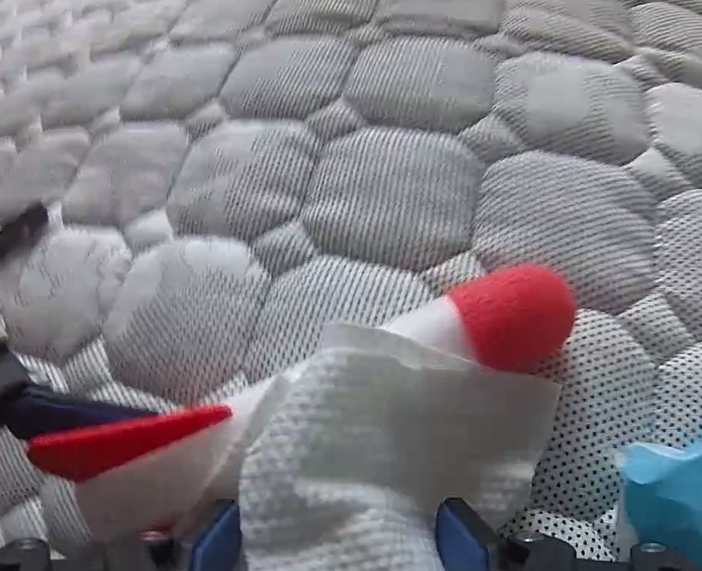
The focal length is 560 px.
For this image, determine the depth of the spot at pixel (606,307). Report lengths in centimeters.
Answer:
approximately 18.2 centimeters
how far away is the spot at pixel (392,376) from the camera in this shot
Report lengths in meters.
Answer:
approximately 0.136 meters
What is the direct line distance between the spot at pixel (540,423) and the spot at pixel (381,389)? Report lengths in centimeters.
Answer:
approximately 5.2 centimeters
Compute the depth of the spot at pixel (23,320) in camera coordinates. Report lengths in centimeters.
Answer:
approximately 23.6 centimeters
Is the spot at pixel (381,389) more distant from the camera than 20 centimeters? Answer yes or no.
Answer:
no
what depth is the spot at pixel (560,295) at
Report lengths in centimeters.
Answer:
approximately 16.1 centimeters
